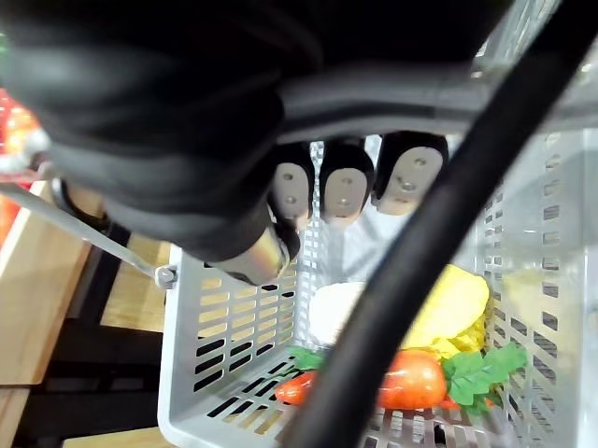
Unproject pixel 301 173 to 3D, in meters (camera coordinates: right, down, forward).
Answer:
(0.003, -0.019, 0.089)

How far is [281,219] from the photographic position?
112mm

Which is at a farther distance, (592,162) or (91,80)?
(592,162)

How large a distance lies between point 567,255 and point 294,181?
14.8cm

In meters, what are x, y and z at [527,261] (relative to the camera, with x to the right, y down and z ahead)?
(0.157, 0.018, 0.187)

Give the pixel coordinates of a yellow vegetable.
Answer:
[459, 302]

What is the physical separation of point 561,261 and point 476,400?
5.86 inches

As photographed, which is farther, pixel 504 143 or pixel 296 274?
pixel 296 274

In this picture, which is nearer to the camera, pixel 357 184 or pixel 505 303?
pixel 357 184

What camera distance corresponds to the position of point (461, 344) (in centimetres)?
25.0

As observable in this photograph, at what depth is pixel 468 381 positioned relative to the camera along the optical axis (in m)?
0.226

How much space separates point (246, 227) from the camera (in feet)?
0.252

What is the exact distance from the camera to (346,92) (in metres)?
0.061

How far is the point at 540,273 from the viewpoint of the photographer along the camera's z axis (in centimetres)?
17.0

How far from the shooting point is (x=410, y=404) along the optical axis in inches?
9.09

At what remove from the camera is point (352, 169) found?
0.284 ft

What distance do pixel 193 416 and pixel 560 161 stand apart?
30.3cm
